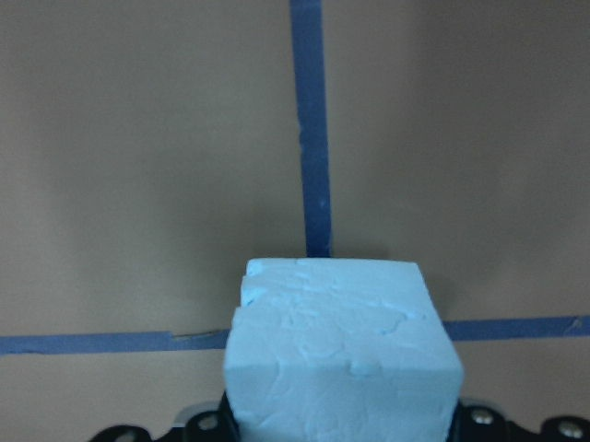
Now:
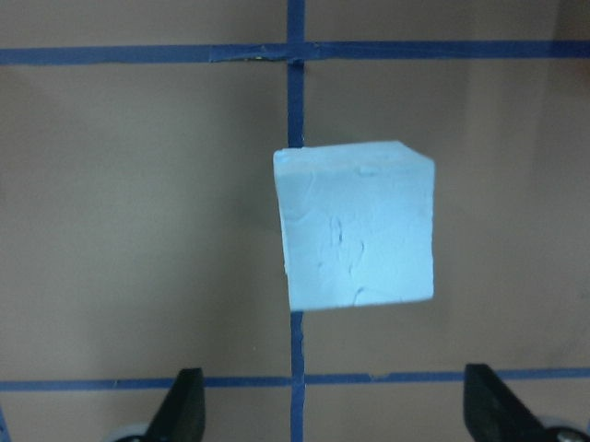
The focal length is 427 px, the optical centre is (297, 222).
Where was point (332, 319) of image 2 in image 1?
out of view
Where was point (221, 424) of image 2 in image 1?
out of view
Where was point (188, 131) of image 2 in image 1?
out of view
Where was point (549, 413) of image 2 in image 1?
out of view
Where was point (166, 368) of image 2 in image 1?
out of view
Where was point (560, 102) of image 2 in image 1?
out of view
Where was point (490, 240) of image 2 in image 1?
out of view
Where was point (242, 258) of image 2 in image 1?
out of view
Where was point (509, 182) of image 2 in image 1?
out of view
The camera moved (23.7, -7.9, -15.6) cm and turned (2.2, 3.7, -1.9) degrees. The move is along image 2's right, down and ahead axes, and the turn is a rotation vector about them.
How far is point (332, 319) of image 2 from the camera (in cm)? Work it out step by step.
Match in image 1: out of view, so can't triangulate
Depth ≈ 31.0 cm
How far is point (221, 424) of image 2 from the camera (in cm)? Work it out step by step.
Match in image 1: out of view, so can't triangulate
Depth ≈ 34.2 cm
